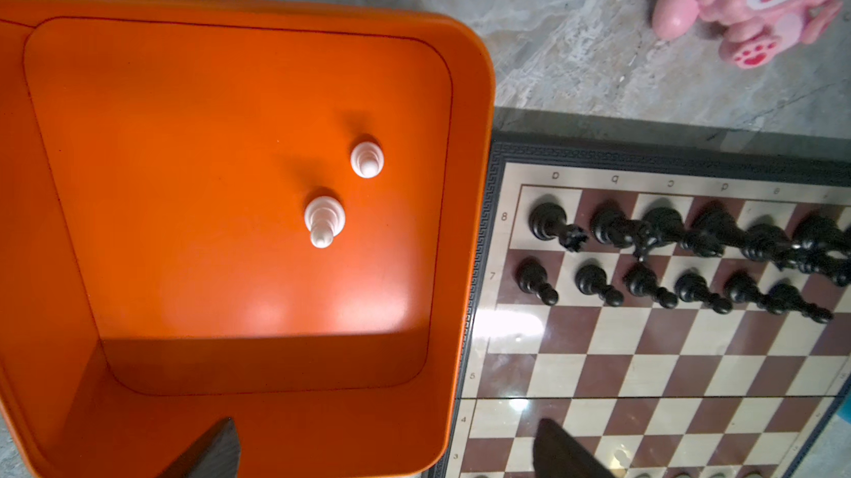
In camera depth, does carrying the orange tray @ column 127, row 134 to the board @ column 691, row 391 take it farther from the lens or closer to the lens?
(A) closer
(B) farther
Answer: B
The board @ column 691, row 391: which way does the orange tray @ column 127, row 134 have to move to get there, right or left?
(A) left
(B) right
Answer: B
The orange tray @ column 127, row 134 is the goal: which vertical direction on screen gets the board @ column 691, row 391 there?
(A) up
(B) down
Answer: A
